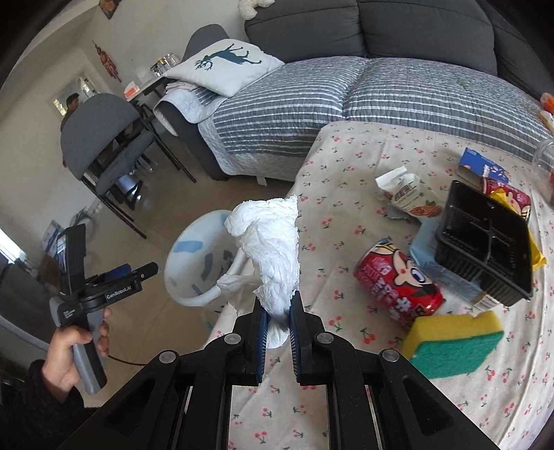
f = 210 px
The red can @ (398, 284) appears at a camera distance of 155mm.
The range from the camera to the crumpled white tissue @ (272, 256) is 109mm.
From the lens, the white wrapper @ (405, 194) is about 238mm away.
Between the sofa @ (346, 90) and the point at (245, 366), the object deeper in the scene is the sofa @ (346, 90).
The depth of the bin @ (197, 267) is 446mm.
